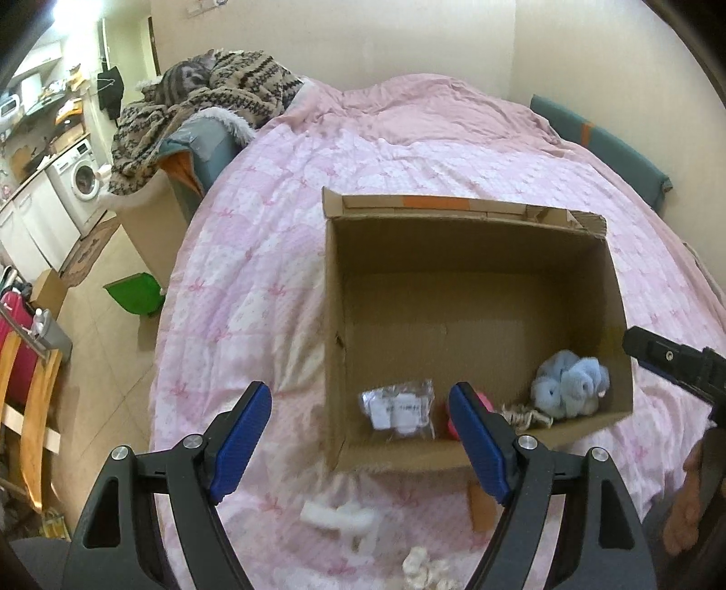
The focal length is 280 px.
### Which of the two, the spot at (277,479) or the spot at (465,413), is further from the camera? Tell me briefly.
I think the spot at (277,479).

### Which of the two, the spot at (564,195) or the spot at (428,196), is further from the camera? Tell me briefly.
I think the spot at (564,195).

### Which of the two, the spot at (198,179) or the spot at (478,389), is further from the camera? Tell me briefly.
I think the spot at (198,179).

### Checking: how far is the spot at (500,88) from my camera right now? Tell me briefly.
Looks like 1173 millimeters.

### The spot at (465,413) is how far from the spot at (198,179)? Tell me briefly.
About 497 millimeters, straight-line.

